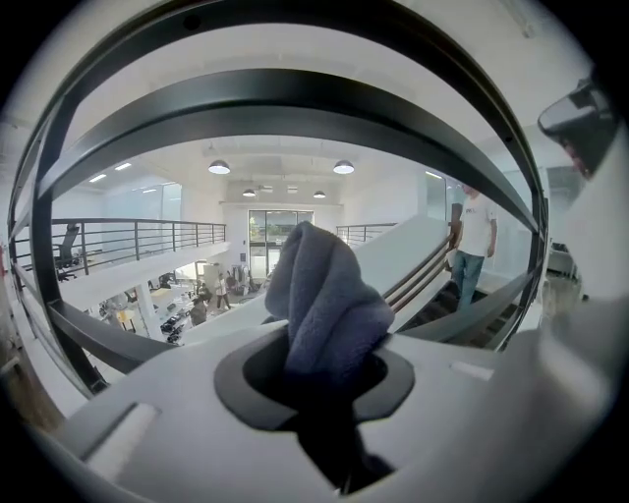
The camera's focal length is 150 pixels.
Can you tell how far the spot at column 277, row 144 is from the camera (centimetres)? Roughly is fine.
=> 352 cm.
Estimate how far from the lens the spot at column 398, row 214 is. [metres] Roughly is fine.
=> 2.90 m.
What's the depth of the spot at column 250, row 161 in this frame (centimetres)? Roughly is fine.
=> 415 cm.
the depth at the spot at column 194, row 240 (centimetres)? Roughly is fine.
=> 384 cm.
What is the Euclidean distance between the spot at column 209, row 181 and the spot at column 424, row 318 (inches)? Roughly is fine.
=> 250 in.
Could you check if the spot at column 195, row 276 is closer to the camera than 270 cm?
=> No.
